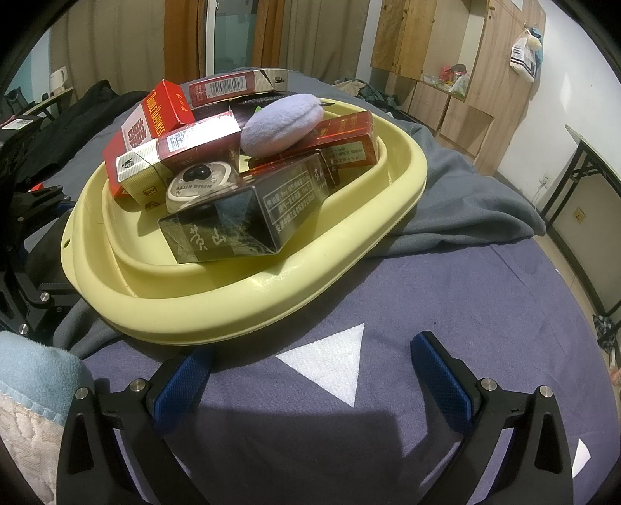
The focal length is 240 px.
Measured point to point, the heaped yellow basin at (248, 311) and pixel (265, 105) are 0.168 m apart.
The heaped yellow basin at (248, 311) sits 0.075 m from the camera.
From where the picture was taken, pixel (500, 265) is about 0.134 m away.
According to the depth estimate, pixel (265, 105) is 0.162 m from the camera.
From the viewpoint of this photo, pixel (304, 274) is 0.081 m away.
